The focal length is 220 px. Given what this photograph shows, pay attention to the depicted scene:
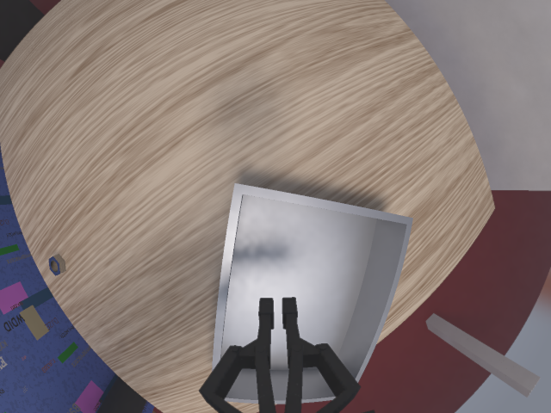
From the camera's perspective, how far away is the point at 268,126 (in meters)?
0.228

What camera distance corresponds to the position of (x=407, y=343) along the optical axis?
1.159 meters

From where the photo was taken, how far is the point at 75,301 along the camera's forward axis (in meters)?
0.202

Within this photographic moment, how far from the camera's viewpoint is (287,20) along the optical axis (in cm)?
22.3

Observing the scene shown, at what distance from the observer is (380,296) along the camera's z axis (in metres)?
0.207

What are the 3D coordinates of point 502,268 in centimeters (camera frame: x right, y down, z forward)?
(231.6, 63.7, 132.9)

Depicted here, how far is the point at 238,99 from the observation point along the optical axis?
22.2 centimetres

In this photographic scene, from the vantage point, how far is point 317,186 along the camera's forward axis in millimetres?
239

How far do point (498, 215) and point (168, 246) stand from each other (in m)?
2.371

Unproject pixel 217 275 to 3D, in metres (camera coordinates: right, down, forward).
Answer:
(-0.064, 0.076, 0.229)

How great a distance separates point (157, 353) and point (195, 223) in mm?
196

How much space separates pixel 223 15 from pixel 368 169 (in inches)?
10.98

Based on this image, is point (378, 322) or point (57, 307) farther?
point (57, 307)

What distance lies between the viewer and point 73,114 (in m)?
0.190

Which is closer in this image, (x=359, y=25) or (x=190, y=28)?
(x=190, y=28)

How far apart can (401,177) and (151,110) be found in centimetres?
31.7

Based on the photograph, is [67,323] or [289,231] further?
[67,323]
